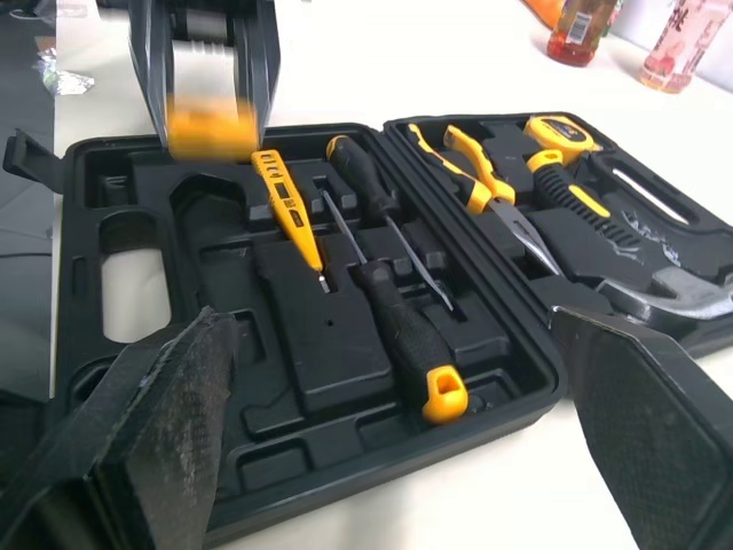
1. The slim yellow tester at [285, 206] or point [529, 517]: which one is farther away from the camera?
The slim yellow tester at [285, 206] is further away.
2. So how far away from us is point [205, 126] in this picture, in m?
Its depth is about 0.190 metres.
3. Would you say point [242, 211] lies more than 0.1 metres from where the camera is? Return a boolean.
true
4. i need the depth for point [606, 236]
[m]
0.276 metres from the camera.
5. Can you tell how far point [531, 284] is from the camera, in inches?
It's about 9.1 inches away.
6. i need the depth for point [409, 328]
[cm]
It's about 19.6 centimetres away.
